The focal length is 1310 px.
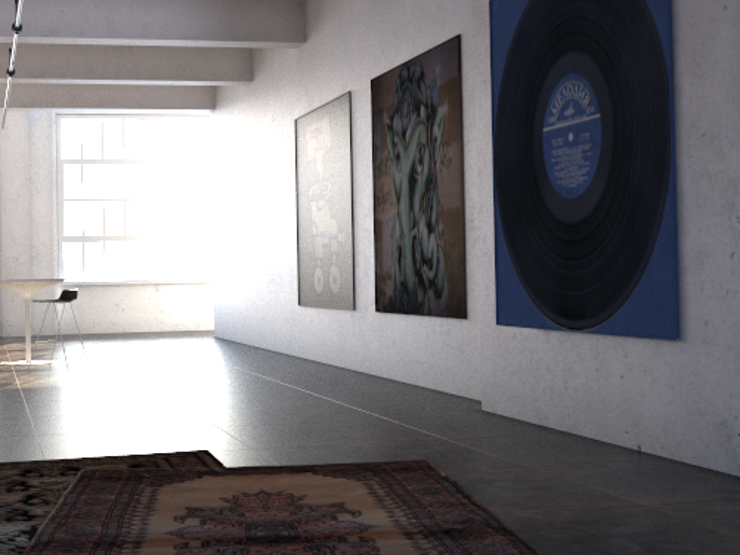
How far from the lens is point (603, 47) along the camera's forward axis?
705 cm

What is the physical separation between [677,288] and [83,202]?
1703 cm

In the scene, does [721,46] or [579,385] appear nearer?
[721,46]

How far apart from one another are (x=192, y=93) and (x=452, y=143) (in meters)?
10.4

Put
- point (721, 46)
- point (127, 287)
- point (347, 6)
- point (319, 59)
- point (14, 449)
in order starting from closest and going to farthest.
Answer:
point (721, 46) → point (14, 449) → point (347, 6) → point (319, 59) → point (127, 287)

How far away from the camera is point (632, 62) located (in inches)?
266

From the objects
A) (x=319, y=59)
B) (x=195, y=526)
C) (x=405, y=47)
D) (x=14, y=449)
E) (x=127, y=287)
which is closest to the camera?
(x=195, y=526)

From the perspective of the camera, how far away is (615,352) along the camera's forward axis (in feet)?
23.1

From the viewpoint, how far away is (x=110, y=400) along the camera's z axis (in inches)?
390

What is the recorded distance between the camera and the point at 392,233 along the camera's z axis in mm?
11406

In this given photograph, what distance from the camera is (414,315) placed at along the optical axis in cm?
1084

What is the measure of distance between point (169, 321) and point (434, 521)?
18013 mm

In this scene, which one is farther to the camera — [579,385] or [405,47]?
[405,47]

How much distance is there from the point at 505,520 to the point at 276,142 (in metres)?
11.2

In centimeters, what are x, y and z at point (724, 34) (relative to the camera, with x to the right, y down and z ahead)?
(159, -109, 596)

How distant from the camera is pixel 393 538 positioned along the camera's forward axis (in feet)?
14.7

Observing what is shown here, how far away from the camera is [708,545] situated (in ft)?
14.7

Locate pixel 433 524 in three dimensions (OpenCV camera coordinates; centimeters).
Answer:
(23, 89, 475)

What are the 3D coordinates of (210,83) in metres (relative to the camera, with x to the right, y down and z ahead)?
(-2.10, -2.55, 17.01)

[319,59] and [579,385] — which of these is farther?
[319,59]

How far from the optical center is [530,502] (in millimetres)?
5327

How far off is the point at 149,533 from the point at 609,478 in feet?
7.39

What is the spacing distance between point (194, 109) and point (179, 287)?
3940 mm
